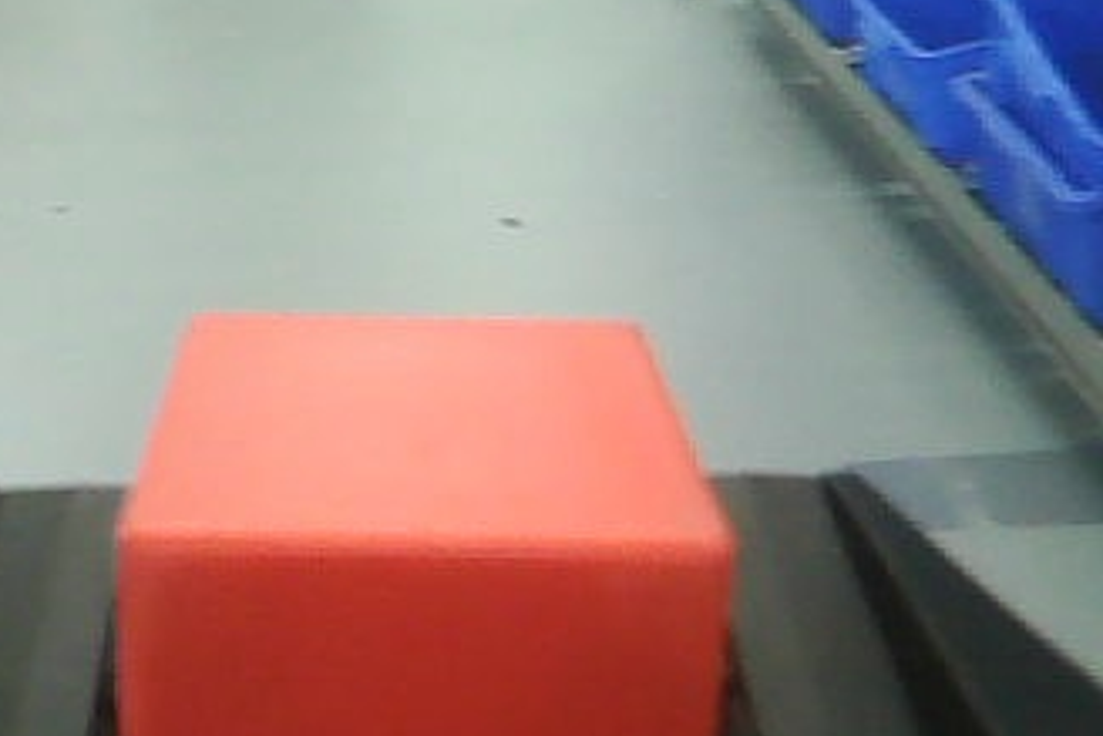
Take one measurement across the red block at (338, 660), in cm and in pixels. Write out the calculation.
Actual size: about 3.5 cm
Edge pixels: (119, 660), (724, 660)
Apparent size = 724 - 119 = 605 px
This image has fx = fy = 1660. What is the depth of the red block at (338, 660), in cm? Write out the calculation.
Distance from the camera = focal length * actual size / apparent size = 1660 * 3.5 / 605 = 9.6 cm
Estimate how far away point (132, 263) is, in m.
2.450
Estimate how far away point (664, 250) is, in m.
2.360
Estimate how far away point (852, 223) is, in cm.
239.3
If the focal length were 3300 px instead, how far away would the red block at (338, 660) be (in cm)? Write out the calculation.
Distance from the camera = focal length * actual size / apparent size = 3300 * 3.5 / 605 = 19.1 cm
